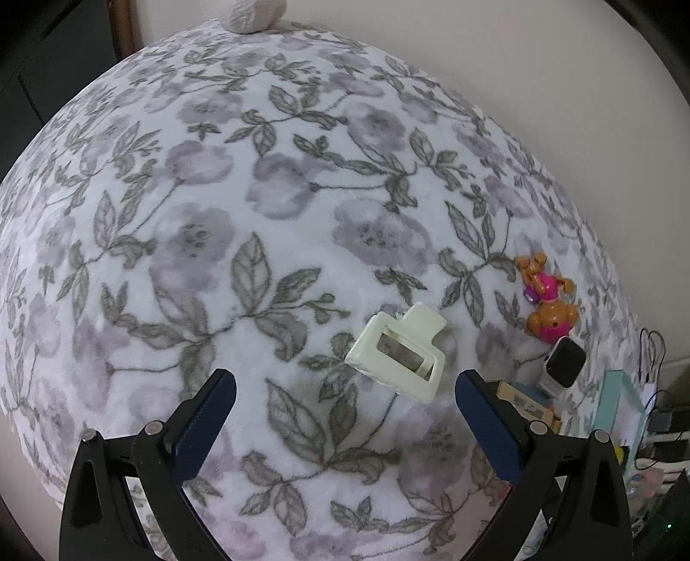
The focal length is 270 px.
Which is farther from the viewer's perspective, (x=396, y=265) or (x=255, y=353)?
(x=396, y=265)

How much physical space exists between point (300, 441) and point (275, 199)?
0.158m

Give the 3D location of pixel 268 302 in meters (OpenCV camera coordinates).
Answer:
(-0.045, 0.003, 0.153)

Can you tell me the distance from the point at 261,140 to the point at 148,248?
0.400 feet

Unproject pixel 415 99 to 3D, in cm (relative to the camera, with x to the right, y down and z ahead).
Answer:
(8.4, -23.0, 24.0)

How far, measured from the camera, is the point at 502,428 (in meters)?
0.067

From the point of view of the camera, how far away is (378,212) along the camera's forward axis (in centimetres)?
18.5

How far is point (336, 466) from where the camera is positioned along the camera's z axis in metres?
0.136

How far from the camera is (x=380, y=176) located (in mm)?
195

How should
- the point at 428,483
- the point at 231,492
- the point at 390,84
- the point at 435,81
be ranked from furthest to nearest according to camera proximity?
the point at 435,81 > the point at 390,84 > the point at 428,483 > the point at 231,492

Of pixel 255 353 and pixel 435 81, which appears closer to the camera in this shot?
pixel 255 353

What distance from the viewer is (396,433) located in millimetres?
148

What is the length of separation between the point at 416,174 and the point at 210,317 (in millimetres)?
193

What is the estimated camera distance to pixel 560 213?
249mm

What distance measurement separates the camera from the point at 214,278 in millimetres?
150

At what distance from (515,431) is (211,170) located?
0.763ft

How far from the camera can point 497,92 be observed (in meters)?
0.252

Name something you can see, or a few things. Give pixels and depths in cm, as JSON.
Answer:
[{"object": "floral blanket", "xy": [215, 258], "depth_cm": 15.3}]
